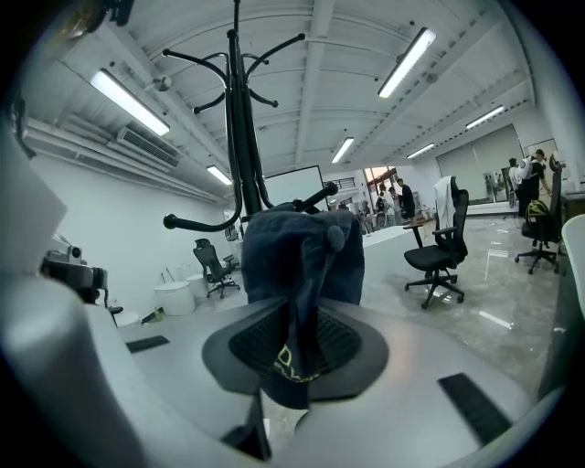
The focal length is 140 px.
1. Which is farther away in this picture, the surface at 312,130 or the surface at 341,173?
The farther one is the surface at 341,173.
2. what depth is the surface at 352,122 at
It's about 2.43 m away.
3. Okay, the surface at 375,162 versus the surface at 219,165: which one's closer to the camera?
The surface at 219,165 is in front.
